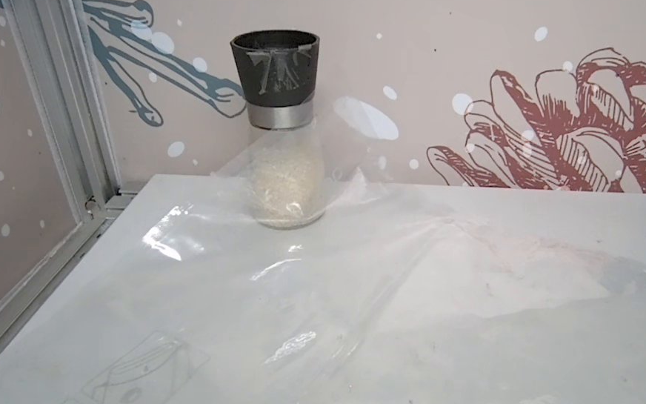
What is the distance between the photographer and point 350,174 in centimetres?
50.7

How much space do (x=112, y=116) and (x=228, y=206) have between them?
0.542ft

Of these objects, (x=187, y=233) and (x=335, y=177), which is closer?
(x=187, y=233)

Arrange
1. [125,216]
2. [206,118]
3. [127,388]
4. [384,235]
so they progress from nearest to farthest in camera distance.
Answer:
[127,388] < [384,235] < [125,216] < [206,118]

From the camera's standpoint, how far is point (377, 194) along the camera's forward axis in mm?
453

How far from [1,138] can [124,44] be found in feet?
0.43

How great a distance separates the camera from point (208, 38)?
18.84 inches

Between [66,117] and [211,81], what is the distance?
13.4 cm

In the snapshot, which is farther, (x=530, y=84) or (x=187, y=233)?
(x=530, y=84)

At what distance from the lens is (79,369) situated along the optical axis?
0.28 metres

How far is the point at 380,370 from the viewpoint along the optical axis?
0.27 meters

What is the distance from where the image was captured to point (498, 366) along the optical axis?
0.27 metres

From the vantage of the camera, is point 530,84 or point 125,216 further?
point 530,84

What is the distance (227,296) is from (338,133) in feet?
0.71

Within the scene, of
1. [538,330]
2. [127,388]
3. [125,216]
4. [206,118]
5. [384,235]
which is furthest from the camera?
[206,118]

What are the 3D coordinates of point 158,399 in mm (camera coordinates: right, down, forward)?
(-87, 99, 262)

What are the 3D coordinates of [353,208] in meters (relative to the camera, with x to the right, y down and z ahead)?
(0.027, 0.007, 0.430)

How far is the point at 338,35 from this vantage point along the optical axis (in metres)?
0.47

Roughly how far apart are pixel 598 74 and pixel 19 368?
19.41 inches

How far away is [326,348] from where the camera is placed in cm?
29.0

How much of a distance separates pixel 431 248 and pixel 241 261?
143 millimetres

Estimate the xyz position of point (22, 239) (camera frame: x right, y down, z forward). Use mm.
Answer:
(-258, 33, 450)

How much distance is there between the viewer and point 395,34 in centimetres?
46.0
